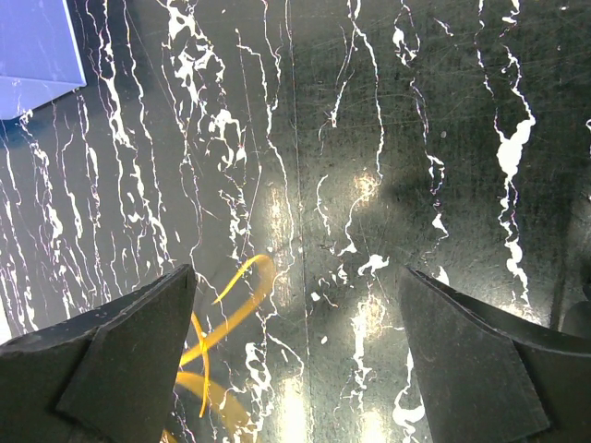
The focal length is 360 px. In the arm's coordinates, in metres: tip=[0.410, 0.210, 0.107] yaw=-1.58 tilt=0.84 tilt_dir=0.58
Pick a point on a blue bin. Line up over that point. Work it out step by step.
Blue bin: pixel (40, 57)
Where the gripper would land: (375, 230)
Offset right in the image ~ -0.330 m
Offset up in the image ~ 0.141 m
Image right, in the arm's axes = (cos(yaw), sin(yaw)) = (cos(-1.58), sin(-1.58)) = (-0.009, -1.000)
Image up, in the arm's axes = (-sin(yaw), cos(yaw)) = (1.000, -0.009)
Move = offset right * image right + offset up * image up = -0.330 * (-0.009, -1.000) + 0.141 * (1.000, -0.009) = (0.144, 0.329) m
Target = tip + move = (0.410, 0.210) + (0.144, 0.329) = (0.554, 0.539) m
Length of the move = sqrt(0.144**2 + 0.329**2) = 0.359 m
Lined up before moving (within 0.02 m)? 0.359 >= 0.02, so no
